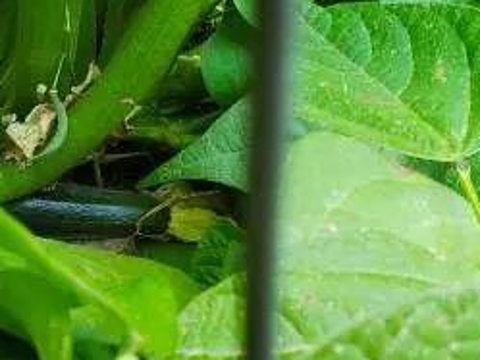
range to the green zucchini at (89, 212) (inches) = 47
the bean leaf at (407, 76) depth (inches) = 40
the thick green stem at (151, 27) distance from viewpoint (inches) = 45
